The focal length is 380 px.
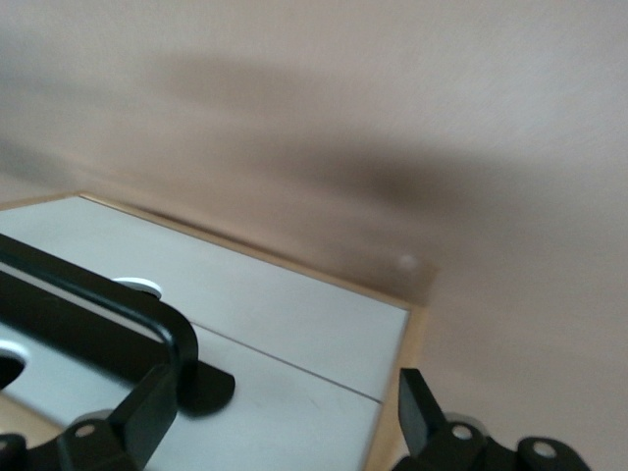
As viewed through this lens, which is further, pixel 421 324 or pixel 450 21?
pixel 421 324

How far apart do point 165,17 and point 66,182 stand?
198 mm

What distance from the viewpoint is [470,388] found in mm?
288

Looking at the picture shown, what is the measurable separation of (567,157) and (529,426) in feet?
0.645

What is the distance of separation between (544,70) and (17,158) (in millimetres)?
482

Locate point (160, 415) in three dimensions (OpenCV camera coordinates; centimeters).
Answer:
(-5.6, 6.4, 13.4)

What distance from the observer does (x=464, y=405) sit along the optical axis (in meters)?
0.294

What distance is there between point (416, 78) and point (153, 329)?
0.699 ft

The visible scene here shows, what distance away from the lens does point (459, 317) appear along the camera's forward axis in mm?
277

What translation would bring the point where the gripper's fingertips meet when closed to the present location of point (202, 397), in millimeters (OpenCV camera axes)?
(-45, 18, 20)

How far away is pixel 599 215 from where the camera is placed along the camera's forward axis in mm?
230

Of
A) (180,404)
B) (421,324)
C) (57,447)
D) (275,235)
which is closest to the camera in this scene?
(57,447)

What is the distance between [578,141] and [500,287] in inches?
4.06

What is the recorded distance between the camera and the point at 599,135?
8.63 inches

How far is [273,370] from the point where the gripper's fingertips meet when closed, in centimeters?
5.2

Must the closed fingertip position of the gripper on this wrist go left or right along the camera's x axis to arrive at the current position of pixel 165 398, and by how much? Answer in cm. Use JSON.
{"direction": "left", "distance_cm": 4.5}

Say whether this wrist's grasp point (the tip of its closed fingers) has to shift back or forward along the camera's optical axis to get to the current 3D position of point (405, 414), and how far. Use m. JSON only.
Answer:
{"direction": "back", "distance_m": 0.027}

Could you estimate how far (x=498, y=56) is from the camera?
8.89 inches

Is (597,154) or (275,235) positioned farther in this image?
(275,235)

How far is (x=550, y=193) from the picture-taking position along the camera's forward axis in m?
0.236

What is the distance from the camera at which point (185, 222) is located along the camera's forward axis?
0.342 metres

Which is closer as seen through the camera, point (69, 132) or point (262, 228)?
point (262, 228)

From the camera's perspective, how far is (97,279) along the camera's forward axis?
180 mm

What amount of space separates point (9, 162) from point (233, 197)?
27.6 cm

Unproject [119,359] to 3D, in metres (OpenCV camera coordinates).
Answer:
(-0.100, 0.062, 0.190)

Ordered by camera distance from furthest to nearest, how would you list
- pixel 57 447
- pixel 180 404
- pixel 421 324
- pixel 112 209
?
1. pixel 112 209
2. pixel 421 324
3. pixel 180 404
4. pixel 57 447

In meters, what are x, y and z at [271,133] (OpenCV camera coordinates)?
(-0.035, -0.079, 0.290)
